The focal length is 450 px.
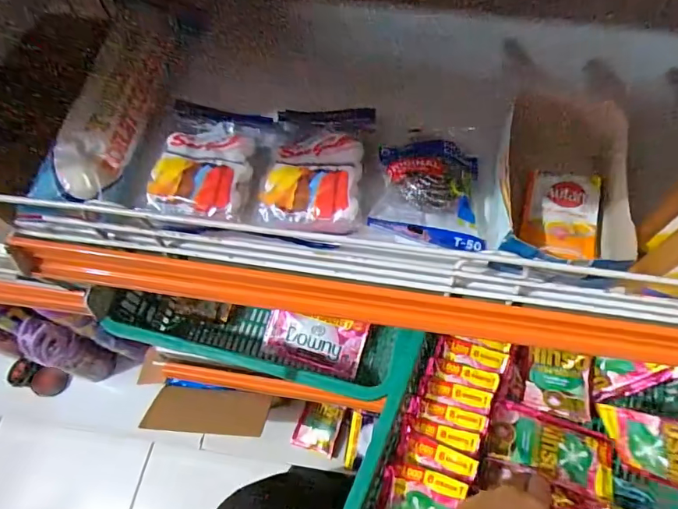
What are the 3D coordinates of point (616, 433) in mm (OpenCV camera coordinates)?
(249, 160, 384)

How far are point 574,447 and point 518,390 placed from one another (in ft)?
0.25

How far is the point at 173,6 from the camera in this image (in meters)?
0.38

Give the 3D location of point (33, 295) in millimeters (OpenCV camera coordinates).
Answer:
(-358, 50, 553)

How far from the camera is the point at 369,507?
0.39 m

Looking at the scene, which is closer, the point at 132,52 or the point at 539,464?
the point at 132,52

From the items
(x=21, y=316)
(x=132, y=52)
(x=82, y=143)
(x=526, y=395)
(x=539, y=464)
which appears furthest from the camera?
(x=21, y=316)

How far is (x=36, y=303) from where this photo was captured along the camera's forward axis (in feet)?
1.91

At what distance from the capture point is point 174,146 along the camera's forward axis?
32.2 cm

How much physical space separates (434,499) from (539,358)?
0.18 metres

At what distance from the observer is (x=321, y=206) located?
29.5 centimetres

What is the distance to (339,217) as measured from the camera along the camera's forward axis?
292 mm

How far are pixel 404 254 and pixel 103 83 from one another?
24.4cm

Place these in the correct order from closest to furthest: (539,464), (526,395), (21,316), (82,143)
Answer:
1. (82,143)
2. (539,464)
3. (526,395)
4. (21,316)

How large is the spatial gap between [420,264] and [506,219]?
0.235 ft

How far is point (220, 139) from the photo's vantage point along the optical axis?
13.04 inches

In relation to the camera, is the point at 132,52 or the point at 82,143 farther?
the point at 132,52

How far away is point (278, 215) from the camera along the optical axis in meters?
0.30

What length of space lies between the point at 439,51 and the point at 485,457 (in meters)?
0.39

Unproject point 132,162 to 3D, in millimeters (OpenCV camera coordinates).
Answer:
(-141, -62, 323)

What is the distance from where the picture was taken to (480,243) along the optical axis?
0.952 feet

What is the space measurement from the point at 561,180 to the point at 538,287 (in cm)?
8.1

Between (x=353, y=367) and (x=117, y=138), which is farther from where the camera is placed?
(x=353, y=367)
